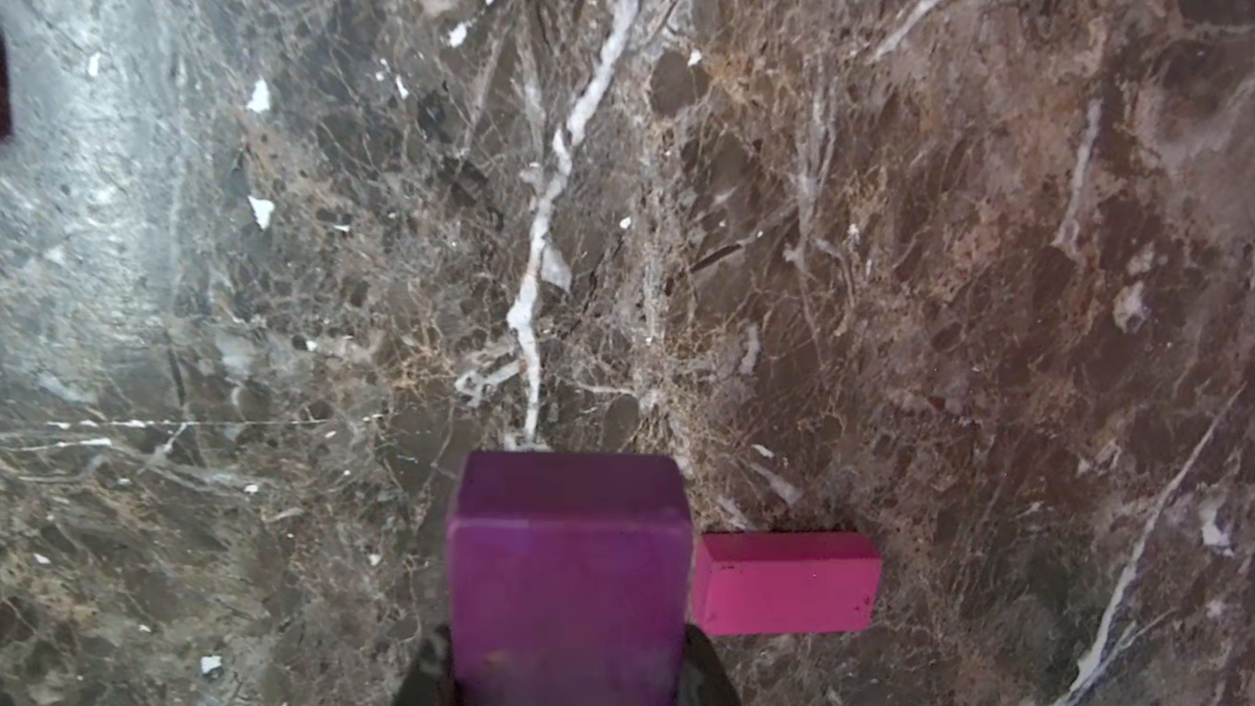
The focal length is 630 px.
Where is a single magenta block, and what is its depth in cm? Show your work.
Location: (782, 582)
Edges: (786, 533), (787, 633)
Span in pixels = √((787 − 786)² + (633 − 533)²) = 100 px
True span ≈ 3.2 cm
Depth = focal length × true span / span in pixels = 630 × 3.2 / 100 = 20.2 cm
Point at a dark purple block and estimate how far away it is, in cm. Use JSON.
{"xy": [570, 565], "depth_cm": 7.7}
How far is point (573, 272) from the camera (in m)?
0.188
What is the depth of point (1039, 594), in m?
0.245
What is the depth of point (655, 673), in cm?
8.3
